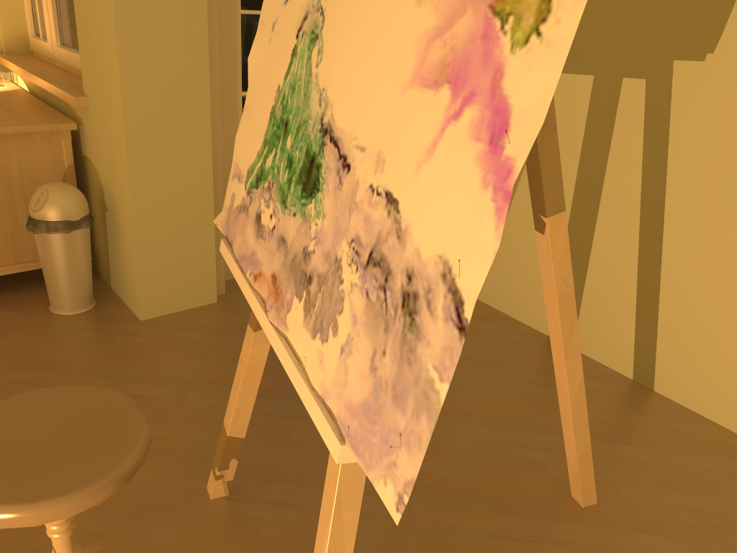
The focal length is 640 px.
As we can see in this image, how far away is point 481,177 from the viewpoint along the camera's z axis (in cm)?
66

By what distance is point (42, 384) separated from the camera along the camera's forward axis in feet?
7.18

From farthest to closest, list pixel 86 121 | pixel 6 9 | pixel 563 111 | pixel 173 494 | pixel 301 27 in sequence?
pixel 6 9
pixel 86 121
pixel 563 111
pixel 173 494
pixel 301 27

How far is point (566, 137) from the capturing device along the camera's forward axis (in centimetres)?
249

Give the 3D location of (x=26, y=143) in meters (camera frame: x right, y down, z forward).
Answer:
(-1.41, -0.55, 2.63)

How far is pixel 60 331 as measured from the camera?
8.26 ft

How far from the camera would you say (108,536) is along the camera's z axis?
1613 mm

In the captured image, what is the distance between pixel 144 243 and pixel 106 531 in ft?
3.97

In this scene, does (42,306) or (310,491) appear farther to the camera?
(42,306)

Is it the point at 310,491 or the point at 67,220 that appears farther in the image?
the point at 67,220

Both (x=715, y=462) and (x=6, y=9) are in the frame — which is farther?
(x=6, y=9)

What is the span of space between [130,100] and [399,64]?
68.5 inches

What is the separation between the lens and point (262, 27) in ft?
4.70

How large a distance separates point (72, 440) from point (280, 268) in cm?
48

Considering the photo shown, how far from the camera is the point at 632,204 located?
232 centimetres

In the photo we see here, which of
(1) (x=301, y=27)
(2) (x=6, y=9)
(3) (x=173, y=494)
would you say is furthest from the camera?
(2) (x=6, y=9)

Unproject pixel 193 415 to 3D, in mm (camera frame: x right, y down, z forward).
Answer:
(-574, 453, 2089)

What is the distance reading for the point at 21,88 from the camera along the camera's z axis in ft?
11.0

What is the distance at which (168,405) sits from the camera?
6.97ft

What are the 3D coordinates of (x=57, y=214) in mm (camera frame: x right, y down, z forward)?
(-1195, -240, 2456)

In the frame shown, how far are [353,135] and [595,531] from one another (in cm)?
136

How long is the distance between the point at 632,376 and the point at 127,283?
2.08 metres

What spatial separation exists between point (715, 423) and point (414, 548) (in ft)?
4.16
